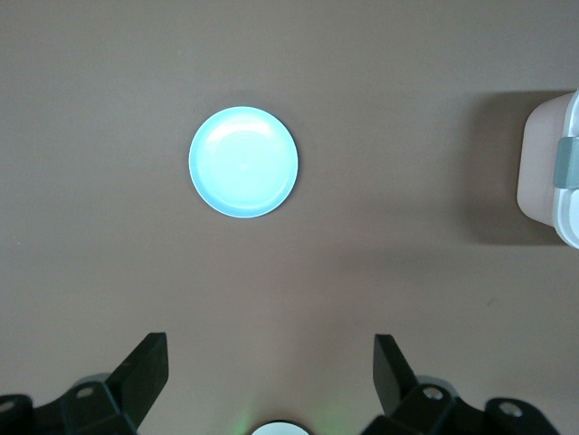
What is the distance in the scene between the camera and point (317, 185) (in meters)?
0.613

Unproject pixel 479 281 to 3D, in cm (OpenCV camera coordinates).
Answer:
(34.1, 10.9, 63.4)

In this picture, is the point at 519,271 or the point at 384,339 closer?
the point at 384,339

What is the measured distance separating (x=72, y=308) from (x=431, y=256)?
68.7 centimetres

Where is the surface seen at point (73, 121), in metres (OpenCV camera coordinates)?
(-0.384, -0.174, 0.610)

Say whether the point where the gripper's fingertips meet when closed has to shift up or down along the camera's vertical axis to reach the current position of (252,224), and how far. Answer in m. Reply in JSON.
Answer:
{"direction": "up", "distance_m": 0.057}

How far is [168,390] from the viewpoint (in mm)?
703

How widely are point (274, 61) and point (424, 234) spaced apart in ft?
1.290

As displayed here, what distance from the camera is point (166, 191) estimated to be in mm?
626

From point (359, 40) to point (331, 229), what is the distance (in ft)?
1.040

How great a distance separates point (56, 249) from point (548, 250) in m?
0.902

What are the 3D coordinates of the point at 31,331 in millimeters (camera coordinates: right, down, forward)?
(-519, 218, 690)

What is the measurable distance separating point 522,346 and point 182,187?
69.7 cm

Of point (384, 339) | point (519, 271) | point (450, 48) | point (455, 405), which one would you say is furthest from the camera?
point (519, 271)

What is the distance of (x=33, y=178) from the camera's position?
63.2 centimetres

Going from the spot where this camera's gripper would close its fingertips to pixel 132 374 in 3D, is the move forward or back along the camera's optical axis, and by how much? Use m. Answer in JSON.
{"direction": "back", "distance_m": 0.047}

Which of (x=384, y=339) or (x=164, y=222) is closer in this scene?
(x=384, y=339)

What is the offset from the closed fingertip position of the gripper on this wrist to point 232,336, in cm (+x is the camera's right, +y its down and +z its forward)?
(-10.4, 15.9, 51.0)

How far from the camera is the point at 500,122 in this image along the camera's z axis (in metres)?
0.581

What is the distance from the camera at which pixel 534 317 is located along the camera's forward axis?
643 mm

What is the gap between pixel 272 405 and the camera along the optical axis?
2.293 ft

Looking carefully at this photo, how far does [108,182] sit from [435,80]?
593 mm

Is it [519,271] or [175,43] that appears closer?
[175,43]

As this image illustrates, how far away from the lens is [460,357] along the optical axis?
0.664m

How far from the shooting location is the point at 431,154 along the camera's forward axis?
1.954 ft

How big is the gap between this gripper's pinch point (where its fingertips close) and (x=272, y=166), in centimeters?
46.7

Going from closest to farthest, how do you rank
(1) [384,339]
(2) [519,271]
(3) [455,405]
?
(3) [455,405]
(1) [384,339]
(2) [519,271]
